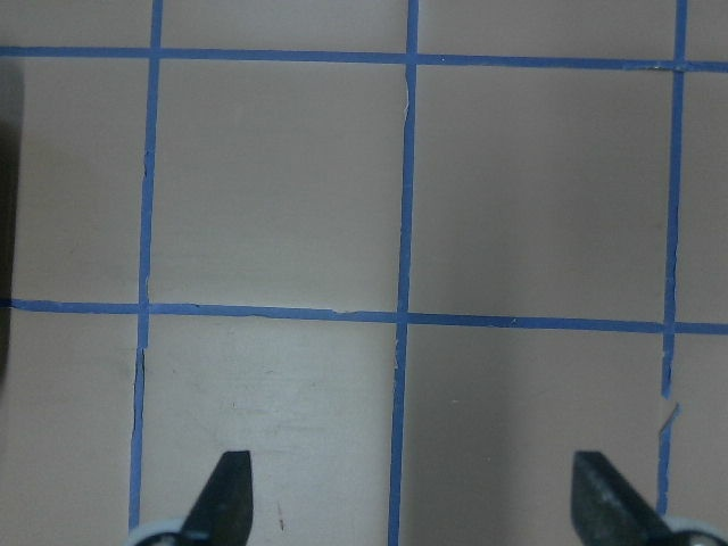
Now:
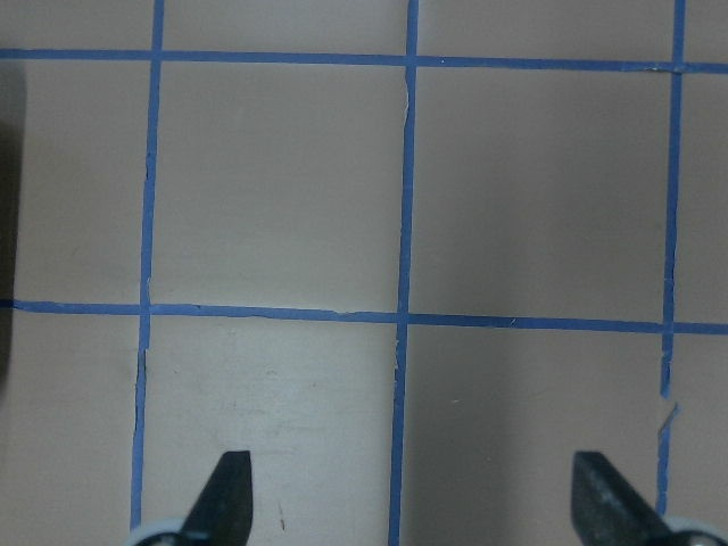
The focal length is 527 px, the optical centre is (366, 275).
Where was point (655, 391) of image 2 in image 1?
[656, 391]
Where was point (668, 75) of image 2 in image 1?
[670, 74]
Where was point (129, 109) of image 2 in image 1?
[127, 107]
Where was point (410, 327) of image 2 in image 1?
[409, 326]
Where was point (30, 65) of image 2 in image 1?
[28, 63]
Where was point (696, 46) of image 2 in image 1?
[698, 44]
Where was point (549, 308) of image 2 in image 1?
[550, 308]
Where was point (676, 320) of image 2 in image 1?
[677, 320]
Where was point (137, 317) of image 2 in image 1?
[135, 317]
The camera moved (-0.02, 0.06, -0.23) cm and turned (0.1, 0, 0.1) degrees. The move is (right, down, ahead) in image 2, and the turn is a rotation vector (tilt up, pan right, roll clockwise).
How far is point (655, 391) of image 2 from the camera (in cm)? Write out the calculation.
Match in image 1: (656, 391)
Lens distortion: small
With the camera's turn undone = (656, 391) rotated by (-0.1, 0, -0.1) degrees = (656, 391)
Parallax in x = 656 - 655 = 1 px, too small to triangulate
Depth ≈ 47.8 cm
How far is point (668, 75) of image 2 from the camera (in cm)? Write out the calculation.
Match in image 1: (670, 74)
Lens distortion: small
With the camera's turn undone = (670, 74) rotated by (-0.1, 0, -0.1) degrees = (669, 75)
Parallax in x = 669 - 668 = 1 px, too small to triangulate
Depth ≈ 48.1 cm
